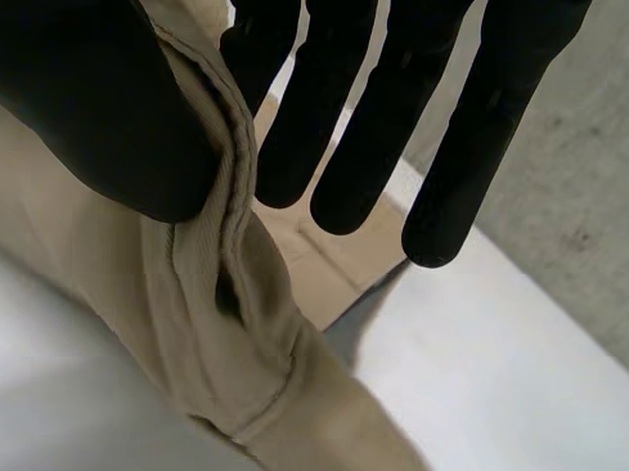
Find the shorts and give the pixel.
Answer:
(239, 332)

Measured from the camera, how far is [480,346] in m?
0.48

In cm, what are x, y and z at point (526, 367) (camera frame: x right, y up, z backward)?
(20.0, -12.5, -49.2)

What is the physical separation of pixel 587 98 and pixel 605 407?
1.080 feet

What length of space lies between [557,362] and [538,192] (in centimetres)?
20.4

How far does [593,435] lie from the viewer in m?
0.47

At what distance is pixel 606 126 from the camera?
0.58m

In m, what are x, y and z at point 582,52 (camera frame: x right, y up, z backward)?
(0.294, 0.202, -0.586)

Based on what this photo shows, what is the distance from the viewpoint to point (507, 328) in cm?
52.0

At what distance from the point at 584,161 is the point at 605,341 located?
0.21 metres

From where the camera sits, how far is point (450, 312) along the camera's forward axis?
0.49m

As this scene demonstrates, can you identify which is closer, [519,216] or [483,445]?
[483,445]

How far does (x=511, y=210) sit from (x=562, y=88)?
0.486 feet

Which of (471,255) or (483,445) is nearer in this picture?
(483,445)

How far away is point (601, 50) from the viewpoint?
22.66 inches

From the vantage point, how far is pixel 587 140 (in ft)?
1.94

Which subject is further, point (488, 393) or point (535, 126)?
point (535, 126)

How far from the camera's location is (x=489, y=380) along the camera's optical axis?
0.45 m
